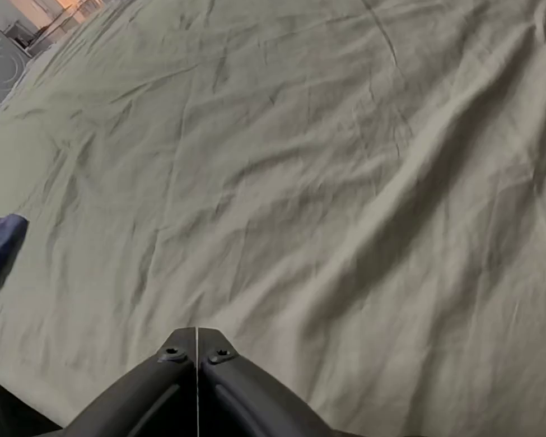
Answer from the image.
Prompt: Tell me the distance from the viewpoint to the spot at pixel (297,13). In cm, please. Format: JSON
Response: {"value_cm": 31.1}

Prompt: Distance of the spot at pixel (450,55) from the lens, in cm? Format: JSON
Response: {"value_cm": 21.1}

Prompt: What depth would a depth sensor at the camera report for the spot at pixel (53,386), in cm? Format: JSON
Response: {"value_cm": 19.4}

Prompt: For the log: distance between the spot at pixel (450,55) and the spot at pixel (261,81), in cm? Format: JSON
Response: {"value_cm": 16.8}

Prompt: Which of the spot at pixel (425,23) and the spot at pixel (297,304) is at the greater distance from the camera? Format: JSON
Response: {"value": "spot at pixel (425,23)"}

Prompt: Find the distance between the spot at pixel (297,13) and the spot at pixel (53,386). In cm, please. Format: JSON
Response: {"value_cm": 44.2}

